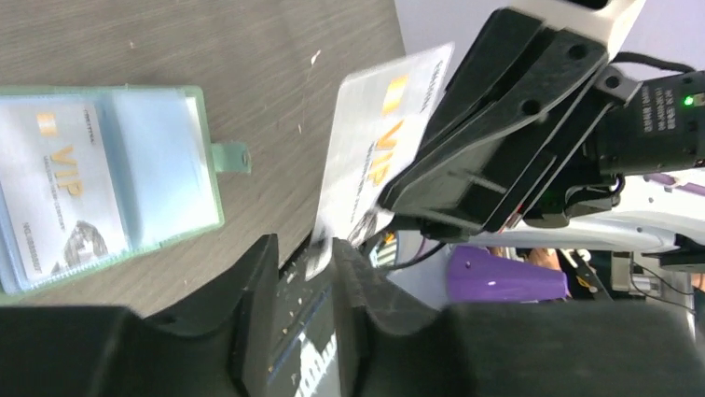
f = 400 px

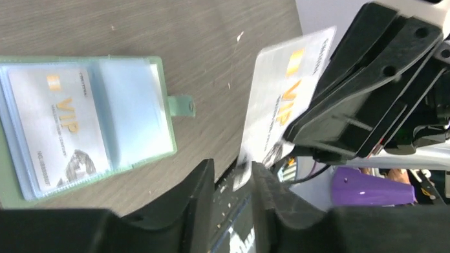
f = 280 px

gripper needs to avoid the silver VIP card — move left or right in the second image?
right
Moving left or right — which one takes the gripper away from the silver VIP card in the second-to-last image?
right
